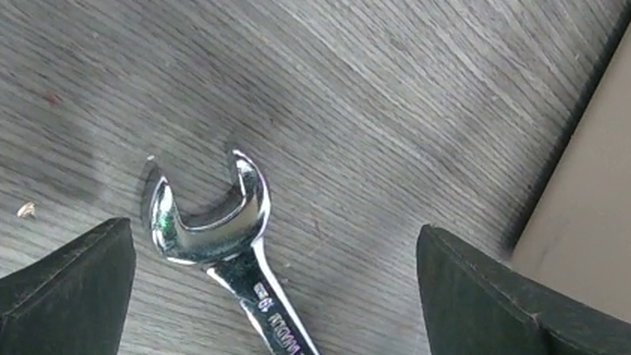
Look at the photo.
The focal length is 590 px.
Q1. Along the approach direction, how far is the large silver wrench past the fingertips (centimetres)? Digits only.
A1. 1.3

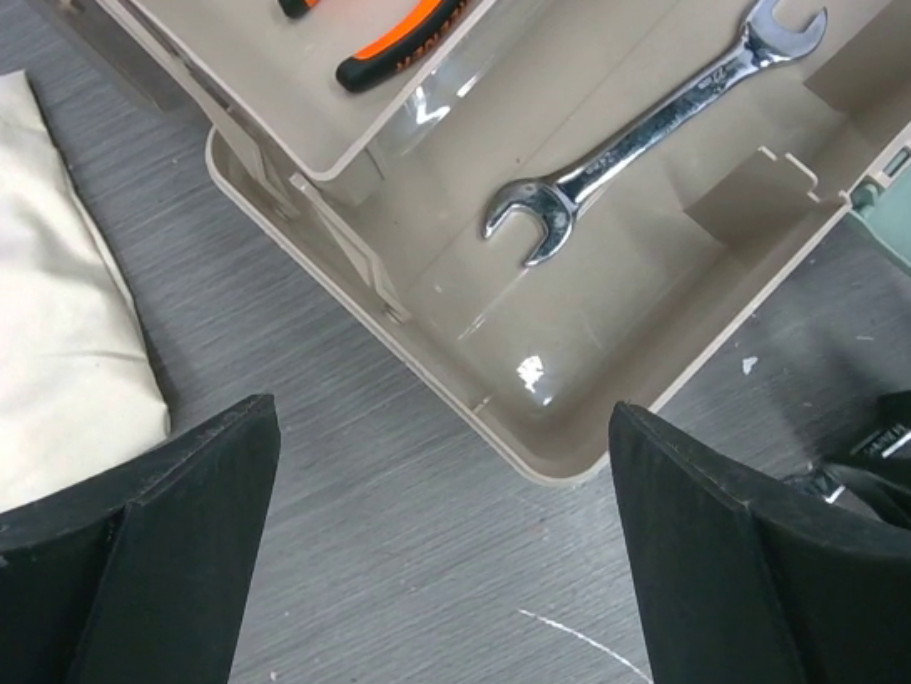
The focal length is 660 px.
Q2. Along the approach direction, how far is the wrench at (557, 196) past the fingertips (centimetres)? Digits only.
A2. 20.9

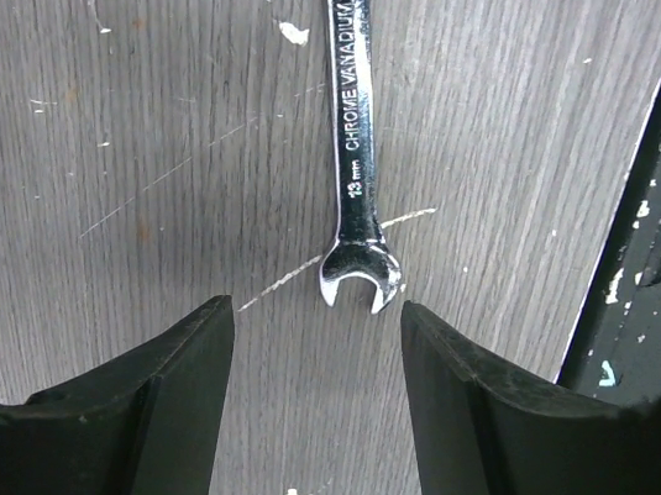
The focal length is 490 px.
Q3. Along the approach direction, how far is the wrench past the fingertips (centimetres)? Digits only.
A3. 2.4

